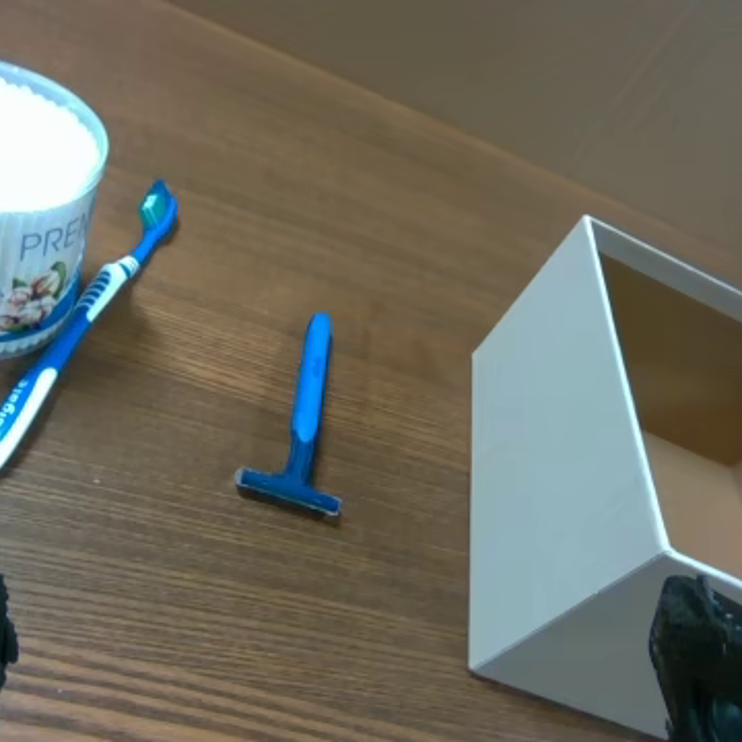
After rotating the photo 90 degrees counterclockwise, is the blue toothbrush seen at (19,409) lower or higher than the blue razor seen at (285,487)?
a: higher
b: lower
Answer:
b: lower
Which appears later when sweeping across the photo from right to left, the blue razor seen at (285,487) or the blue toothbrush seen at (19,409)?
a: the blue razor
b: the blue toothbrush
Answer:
b: the blue toothbrush
